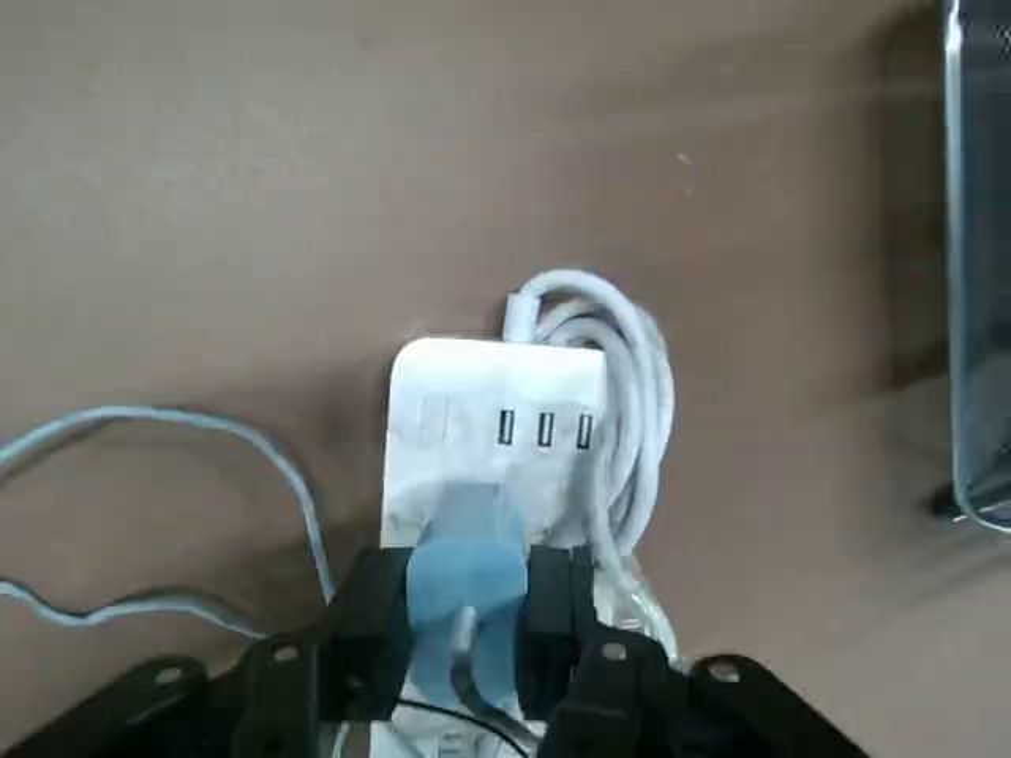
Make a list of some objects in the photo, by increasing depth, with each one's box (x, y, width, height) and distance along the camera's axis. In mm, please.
1. white power strip: [370, 338, 237, 420]; 213 mm
2. light blue cable: [0, 406, 335, 232]; 215 mm
3. coiled white cable: [502, 270, 176, 390]; 218 mm

